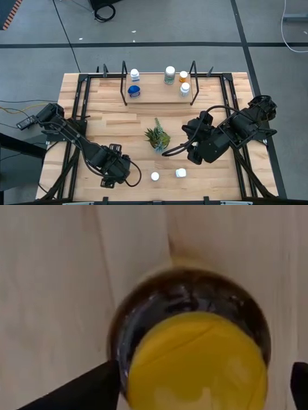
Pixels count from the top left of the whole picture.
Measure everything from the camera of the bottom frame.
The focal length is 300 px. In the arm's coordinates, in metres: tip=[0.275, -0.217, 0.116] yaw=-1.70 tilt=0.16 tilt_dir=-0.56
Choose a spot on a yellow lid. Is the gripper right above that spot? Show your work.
Yellow lid: at (196, 379)
Spot straight below the gripper: (211, 378)
Error right in the picture ≈ -0.008 m
Error up in the picture ≈ 0.006 m
Picture right, in the arm's axes = (cos(yaw), sin(yaw)) = (cos(-1.70), sin(-1.70)) = (-0.129, -0.992)
Picture up, in the arm's axes = (-sin(yaw), cos(yaw)) = (0.992, -0.129)
Move = error right × picture right + error up × picture up = -0.008 × (-0.129, -0.992) + 0.006 × (0.992, -0.129) = (0.007, 0.007) m
Goal = tip + move = (0.275, -0.217) + (0.007, 0.007) = (0.282, -0.210) m
Distance to move = √(0.007² + 0.007²) = 0.010 m
Lined up (within 0.02 m)? 0.010 < 0.02, so yes
